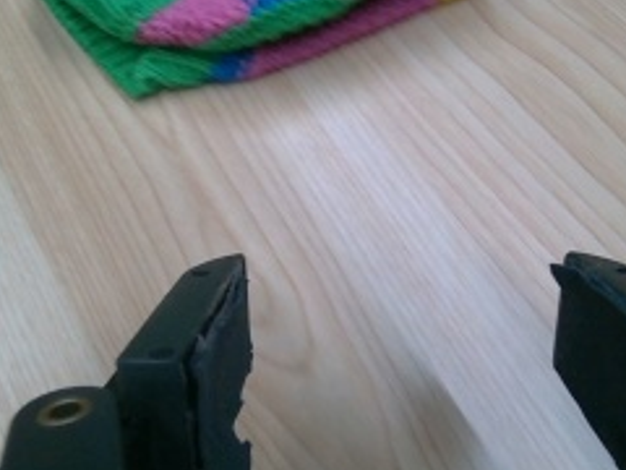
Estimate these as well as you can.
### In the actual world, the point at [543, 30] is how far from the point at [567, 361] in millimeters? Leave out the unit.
131

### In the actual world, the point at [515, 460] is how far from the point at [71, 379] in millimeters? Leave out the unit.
98

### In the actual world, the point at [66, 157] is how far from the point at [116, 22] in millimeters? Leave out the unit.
37

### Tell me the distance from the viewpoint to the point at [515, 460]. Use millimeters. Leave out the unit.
121

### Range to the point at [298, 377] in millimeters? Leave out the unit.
126

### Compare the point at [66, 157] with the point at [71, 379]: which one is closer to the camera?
point at [71, 379]

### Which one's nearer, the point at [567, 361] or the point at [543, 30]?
point at [567, 361]

